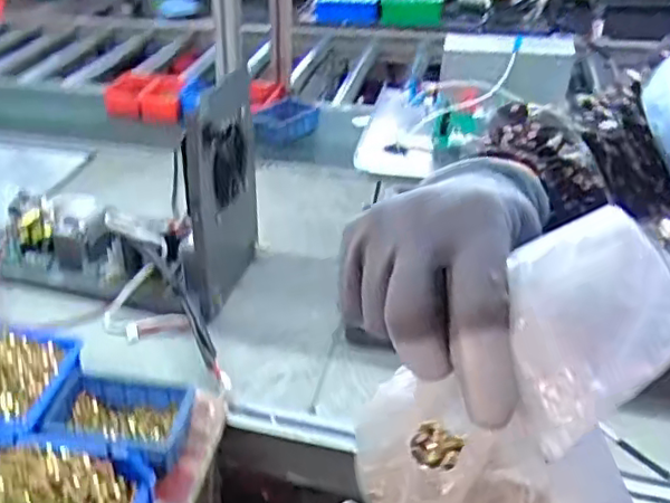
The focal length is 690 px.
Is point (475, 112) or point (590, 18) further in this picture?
point (590, 18)

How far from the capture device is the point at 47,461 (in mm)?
592

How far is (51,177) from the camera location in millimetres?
1509

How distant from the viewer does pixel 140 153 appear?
55.16 inches

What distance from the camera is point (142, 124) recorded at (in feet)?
4.89

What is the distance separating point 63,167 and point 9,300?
65.0cm

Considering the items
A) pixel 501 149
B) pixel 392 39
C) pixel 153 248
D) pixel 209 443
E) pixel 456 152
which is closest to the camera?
pixel 501 149

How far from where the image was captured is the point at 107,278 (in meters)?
1.00

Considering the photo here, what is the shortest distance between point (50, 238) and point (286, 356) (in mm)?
445

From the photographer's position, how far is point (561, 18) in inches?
92.64

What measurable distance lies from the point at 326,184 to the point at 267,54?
873 mm

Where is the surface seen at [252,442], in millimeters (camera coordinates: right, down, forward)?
(-96, 221, 791)

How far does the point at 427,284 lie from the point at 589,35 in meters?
2.18

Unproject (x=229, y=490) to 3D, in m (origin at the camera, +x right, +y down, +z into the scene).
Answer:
(-0.159, 0.358, 1.017)

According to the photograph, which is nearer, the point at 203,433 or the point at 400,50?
the point at 203,433

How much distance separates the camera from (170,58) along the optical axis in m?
2.05

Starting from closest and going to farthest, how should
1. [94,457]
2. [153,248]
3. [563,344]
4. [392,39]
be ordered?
[563,344] → [94,457] → [153,248] → [392,39]

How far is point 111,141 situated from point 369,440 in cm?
94.7

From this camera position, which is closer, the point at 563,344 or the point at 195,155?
the point at 563,344

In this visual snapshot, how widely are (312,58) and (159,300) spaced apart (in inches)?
53.59

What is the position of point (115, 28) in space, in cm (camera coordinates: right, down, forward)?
(-75.8, -76.9, 234.0)

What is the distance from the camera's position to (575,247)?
0.834ft

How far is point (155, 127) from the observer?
4.874 feet
